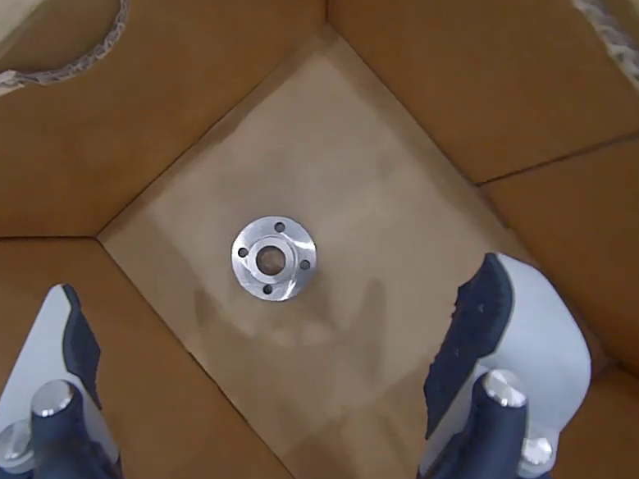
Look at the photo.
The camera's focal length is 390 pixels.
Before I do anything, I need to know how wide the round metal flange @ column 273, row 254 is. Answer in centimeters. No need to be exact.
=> ~6 centimetres
